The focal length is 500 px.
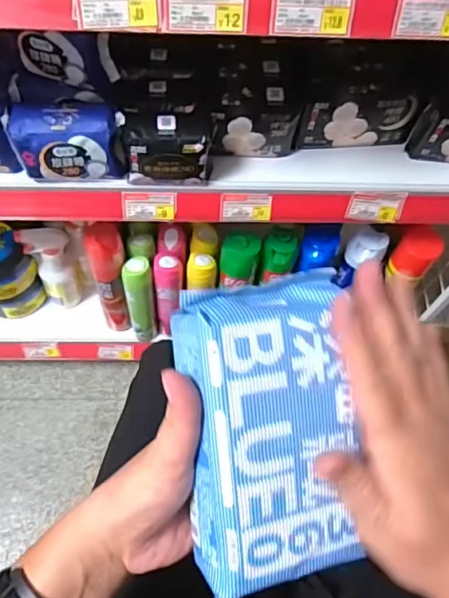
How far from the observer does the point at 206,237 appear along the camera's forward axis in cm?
84.1

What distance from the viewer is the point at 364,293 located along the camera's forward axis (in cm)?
27.7

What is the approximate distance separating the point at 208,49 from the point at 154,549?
2.024 feet

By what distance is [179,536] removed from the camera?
0.28m

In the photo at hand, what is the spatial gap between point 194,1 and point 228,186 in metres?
0.26

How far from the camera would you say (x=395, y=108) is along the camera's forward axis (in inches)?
26.80

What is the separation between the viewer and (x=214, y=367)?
0.24 metres

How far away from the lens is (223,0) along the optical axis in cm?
45.4

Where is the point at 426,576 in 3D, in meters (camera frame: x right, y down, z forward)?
(0.102, 0.141, 0.248)

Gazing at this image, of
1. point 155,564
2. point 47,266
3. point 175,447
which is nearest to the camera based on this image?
point 175,447

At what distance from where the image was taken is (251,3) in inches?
18.00

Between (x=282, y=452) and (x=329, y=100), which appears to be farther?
(x=329, y=100)

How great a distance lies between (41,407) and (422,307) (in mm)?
787

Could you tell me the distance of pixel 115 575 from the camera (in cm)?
27.0

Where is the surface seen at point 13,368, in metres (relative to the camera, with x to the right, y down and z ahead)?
(-0.464, 0.153, 1.062)

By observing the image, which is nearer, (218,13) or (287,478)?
(287,478)

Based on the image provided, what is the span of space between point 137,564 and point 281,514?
90 mm

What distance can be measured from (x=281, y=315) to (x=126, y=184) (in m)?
0.48

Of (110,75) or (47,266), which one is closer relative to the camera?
(110,75)

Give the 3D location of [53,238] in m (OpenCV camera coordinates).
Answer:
(-0.302, -0.105, 0.875)

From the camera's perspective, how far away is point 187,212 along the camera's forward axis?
2.259 feet

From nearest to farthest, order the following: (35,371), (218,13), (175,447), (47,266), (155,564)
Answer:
(175,447)
(155,564)
(218,13)
(47,266)
(35,371)

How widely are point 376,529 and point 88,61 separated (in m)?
0.57
